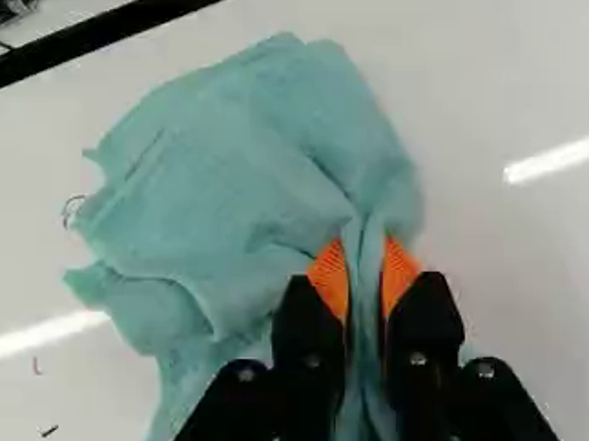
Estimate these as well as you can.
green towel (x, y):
(245, 172)
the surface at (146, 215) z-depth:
9.2 inches.
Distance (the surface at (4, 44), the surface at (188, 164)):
8.6 inches.
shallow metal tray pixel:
No shallow metal tray visible.
